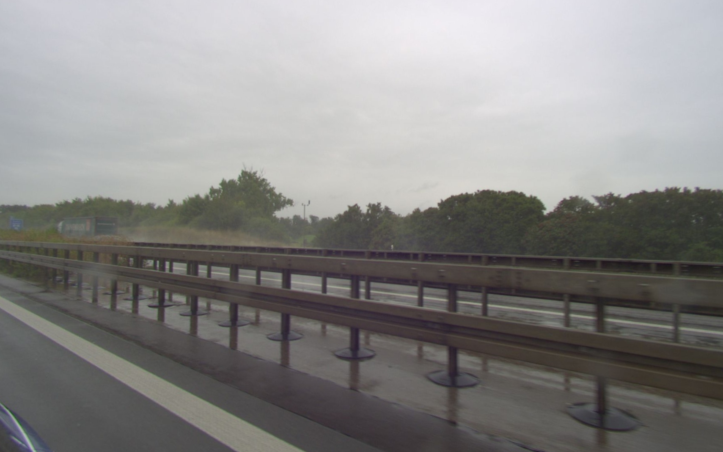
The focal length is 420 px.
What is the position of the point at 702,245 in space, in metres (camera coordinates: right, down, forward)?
(16.51, 0.91, 20.63)

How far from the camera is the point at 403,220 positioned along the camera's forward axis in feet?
112

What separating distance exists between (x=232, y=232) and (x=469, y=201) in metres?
43.9

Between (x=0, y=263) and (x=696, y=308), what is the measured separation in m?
23.8

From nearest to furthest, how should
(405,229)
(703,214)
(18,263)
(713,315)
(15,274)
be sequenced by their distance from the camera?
(713,315)
(15,274)
(18,263)
(703,214)
(405,229)

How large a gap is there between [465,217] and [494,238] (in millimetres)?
2531

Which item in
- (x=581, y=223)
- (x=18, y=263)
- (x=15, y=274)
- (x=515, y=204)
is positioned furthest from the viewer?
(x=515, y=204)

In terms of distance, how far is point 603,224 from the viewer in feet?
79.2

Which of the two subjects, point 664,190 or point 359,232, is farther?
point 359,232

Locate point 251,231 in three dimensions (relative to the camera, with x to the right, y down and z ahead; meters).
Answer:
(-16.07, 0.79, 61.09)

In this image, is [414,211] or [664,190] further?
[414,211]

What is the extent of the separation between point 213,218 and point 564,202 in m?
52.2

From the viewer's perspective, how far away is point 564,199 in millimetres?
27473

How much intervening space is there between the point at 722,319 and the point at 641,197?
24.4 m

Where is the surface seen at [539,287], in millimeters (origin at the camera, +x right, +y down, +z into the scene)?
(1466, 492, 3499)

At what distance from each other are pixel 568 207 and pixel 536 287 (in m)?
27.1

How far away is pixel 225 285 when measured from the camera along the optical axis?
12369 millimetres

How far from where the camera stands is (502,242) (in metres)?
27.9

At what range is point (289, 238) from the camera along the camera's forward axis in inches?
2363

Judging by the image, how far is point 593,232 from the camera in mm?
24409

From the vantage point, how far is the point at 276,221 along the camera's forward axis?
6852 cm

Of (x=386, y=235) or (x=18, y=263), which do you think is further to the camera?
(x=386, y=235)

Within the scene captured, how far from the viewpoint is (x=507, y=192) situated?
31.2 metres
